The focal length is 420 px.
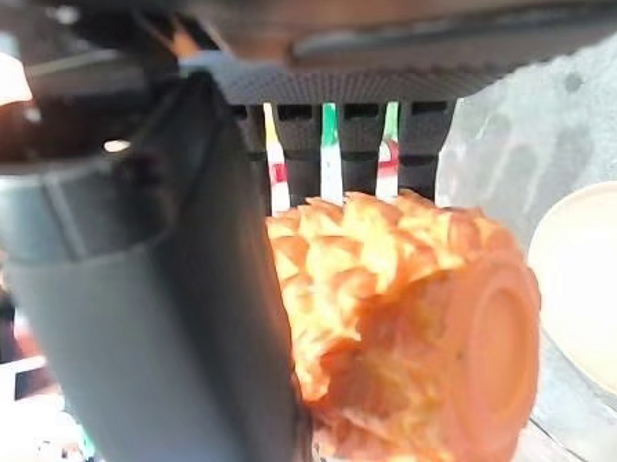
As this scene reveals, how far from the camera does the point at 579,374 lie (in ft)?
1.40

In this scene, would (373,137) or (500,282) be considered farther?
(373,137)

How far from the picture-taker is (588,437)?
1.404 ft

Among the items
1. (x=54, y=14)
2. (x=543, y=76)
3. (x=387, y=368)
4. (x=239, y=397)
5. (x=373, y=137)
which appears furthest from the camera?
(x=543, y=76)

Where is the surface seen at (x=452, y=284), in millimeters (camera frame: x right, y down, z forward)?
(36, 13, 105)

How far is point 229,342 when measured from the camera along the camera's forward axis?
68 millimetres

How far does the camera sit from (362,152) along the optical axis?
159 millimetres

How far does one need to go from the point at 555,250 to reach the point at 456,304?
1.158ft

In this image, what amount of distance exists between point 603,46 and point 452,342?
68.4cm

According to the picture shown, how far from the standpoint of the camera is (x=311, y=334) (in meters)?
0.10

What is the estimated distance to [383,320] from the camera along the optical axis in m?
0.10

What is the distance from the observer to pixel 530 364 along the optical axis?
4.83 inches

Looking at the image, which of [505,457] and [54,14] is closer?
[54,14]

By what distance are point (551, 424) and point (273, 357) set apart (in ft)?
1.68

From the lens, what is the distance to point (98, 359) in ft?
0.21

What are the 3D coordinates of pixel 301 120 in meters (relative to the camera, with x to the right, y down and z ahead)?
(-0.003, -0.036, 0.133)

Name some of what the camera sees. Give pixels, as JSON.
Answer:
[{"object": "pineapple", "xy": [410, 337]}]
